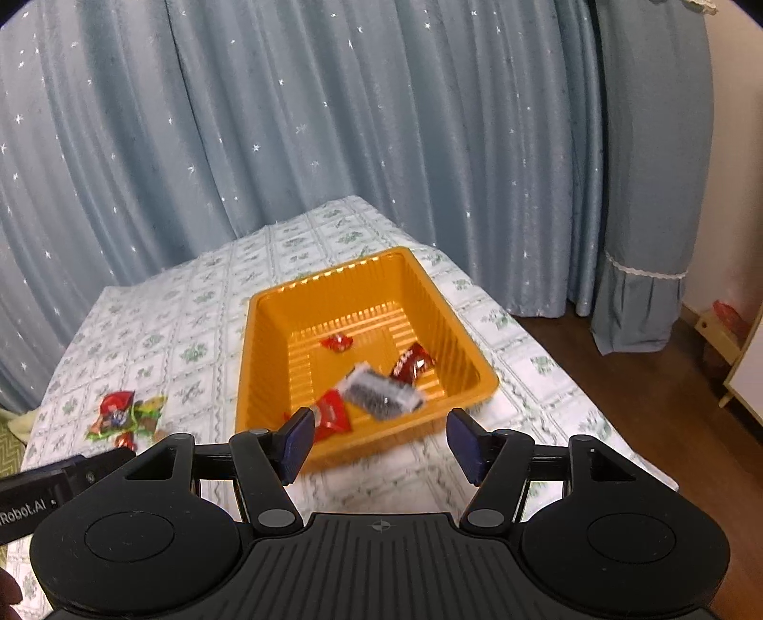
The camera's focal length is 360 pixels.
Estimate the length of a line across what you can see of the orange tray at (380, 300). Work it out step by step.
Physical size ≈ 21.3 cm
Opposite edges: (238, 399), (461, 324)
Apparent size = sqrt((461 - 238)^2 + (399 - 324)^2) = 235 px
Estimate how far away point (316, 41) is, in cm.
64.7
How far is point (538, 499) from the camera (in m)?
0.220
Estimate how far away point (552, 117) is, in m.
0.923
